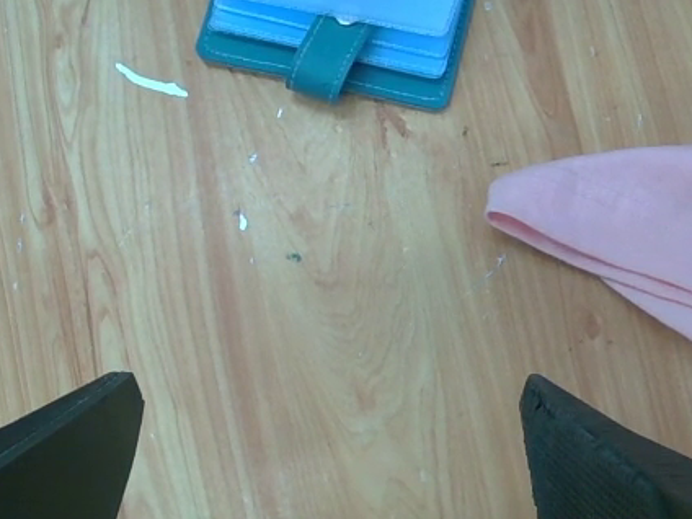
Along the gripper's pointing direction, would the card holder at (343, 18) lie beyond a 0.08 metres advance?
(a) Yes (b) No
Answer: (a)
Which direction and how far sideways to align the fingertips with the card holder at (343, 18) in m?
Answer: Right 0.003 metres.
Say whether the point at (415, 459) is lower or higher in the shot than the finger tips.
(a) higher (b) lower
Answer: (b)
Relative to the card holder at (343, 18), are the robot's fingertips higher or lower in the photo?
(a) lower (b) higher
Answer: (a)
